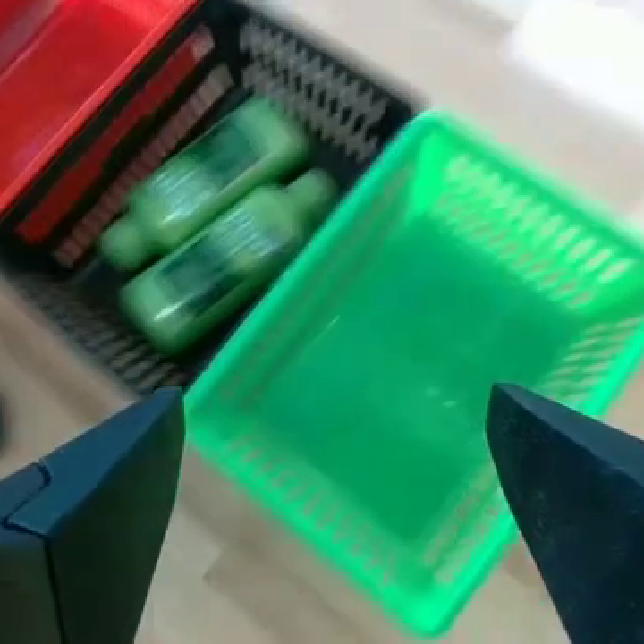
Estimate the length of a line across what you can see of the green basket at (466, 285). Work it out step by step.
Actual span ≈ 14.9 cm
Edges: (300, 534), (560, 190)
Span in pixels = √((560 - 300)² + (534 - 190)²) = 431 px
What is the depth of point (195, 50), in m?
0.257
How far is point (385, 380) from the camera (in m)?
0.253
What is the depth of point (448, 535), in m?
0.234
